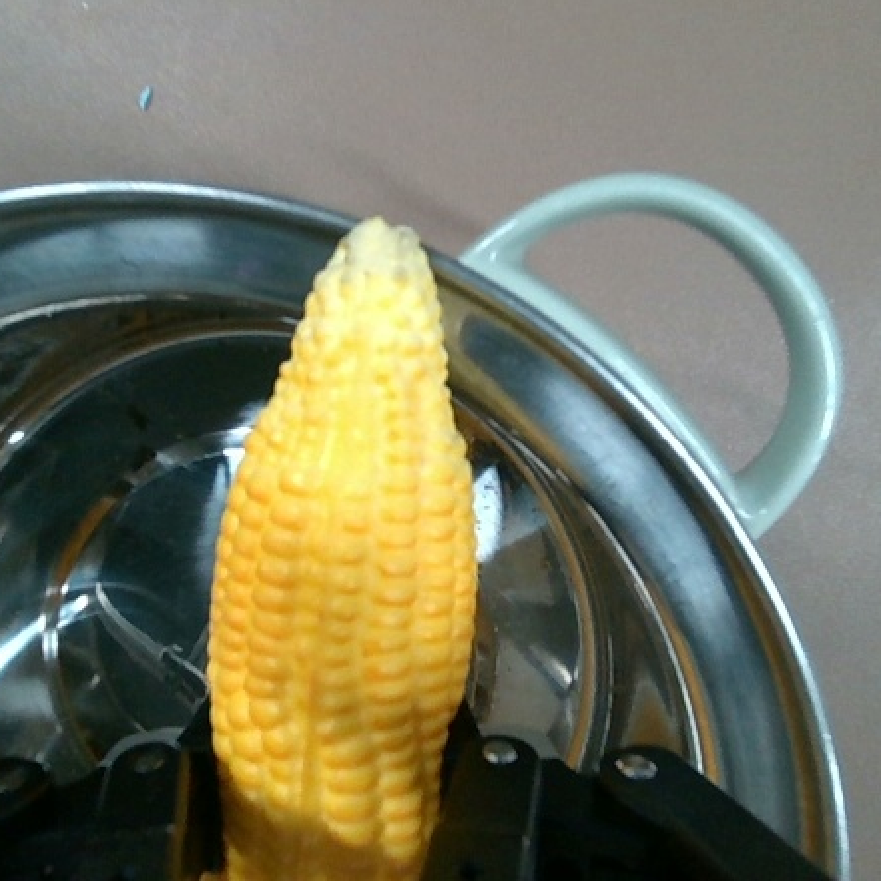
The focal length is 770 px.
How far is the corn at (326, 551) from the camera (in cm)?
12.0
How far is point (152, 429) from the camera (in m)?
0.21
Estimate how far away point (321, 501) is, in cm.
11.3
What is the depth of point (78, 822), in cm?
10.7
